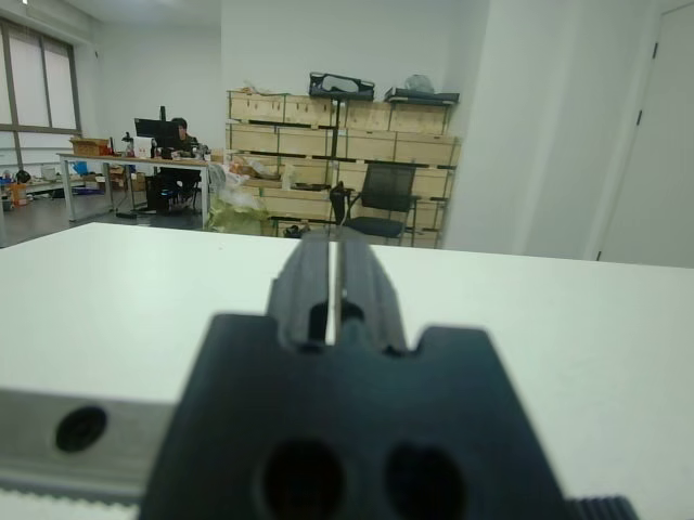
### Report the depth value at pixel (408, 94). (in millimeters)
2268 mm

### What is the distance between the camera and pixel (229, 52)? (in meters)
2.74 m

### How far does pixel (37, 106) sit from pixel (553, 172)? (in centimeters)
527 cm

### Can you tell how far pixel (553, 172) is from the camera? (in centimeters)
193 cm

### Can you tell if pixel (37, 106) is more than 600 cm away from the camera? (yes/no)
no

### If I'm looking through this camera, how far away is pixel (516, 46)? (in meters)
1.83 m

